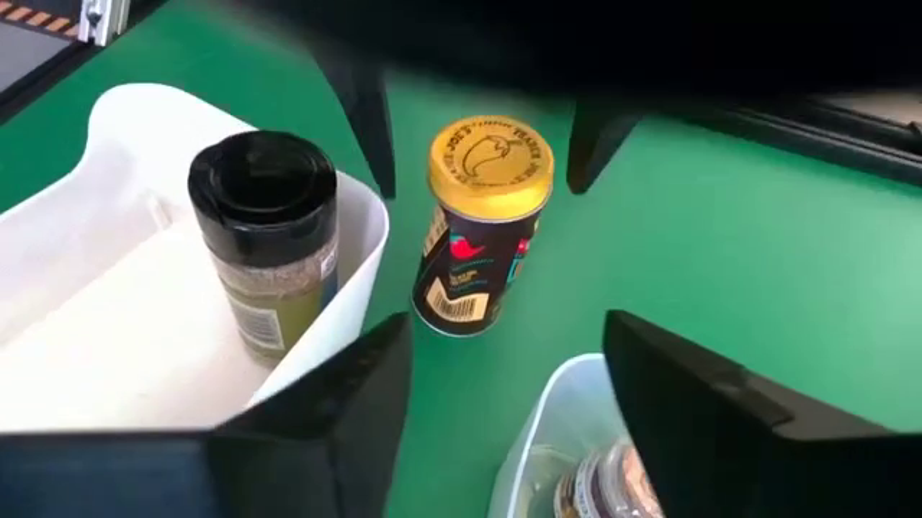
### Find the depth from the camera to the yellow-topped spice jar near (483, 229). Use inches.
7.0

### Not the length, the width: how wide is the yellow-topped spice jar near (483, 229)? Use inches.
1.7

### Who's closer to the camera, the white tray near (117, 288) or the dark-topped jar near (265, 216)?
dark-topped jar

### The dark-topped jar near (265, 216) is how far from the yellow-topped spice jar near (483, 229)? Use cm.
7.8

